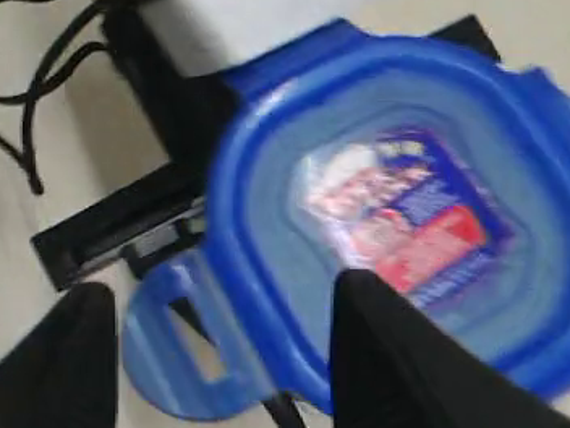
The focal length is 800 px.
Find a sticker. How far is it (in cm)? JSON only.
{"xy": [397, 208], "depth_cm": 19.6}
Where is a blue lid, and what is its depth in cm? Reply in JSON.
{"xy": [397, 156], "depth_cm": 20.0}
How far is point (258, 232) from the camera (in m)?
0.188
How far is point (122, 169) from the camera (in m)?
0.392
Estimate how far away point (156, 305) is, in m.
0.205
